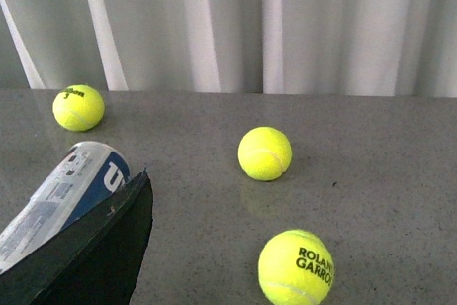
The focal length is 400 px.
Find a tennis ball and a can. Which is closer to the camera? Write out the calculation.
Tennis ball: at (296, 270), depth: about 32.8 cm
Can: at (92, 171), depth: about 40.6 cm
Depths: 32.8 < 40.6
Closer: tennis ball
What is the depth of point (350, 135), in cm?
60.0
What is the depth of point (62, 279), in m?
0.065
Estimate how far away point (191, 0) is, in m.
0.617
